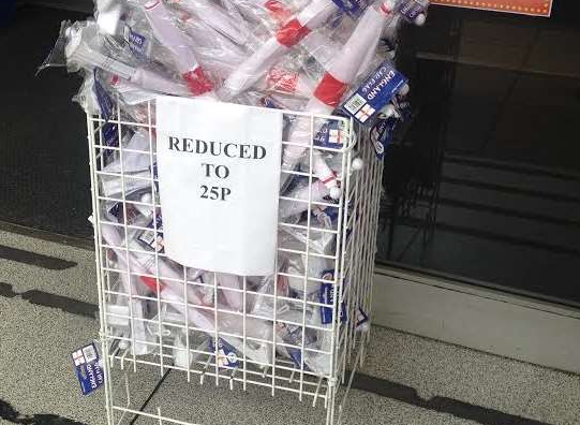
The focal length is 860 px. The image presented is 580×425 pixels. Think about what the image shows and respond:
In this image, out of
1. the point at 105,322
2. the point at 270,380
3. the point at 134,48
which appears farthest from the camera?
the point at 270,380

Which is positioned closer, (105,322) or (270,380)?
(105,322)

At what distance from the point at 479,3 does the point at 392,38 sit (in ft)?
1.97

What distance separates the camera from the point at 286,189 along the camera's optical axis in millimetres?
2071

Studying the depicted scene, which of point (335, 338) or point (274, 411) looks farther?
point (274, 411)

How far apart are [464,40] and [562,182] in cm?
57

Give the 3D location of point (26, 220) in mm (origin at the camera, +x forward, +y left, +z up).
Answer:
(3586, 1119, -35)

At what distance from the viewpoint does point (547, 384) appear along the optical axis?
2.79 m

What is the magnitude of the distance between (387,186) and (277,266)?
0.92 metres

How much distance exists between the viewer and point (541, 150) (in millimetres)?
2791

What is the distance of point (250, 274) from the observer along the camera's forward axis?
82.1 inches

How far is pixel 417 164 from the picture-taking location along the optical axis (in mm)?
2924

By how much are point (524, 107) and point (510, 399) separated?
908 mm

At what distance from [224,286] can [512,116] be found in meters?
1.15

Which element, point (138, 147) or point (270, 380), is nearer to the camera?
point (138, 147)

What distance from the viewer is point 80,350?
2.36 m

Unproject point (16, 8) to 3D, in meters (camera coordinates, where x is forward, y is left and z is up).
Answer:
(6.12, 2.00, 1.50)

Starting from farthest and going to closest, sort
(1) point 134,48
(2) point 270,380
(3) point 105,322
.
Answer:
(2) point 270,380 > (3) point 105,322 > (1) point 134,48

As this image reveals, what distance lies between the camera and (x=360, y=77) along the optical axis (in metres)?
1.91

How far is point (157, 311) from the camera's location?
235cm

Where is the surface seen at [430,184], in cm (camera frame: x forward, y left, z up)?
(296, -48, 10)

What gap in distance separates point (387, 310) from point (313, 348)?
0.83 meters

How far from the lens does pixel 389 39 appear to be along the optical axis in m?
2.09
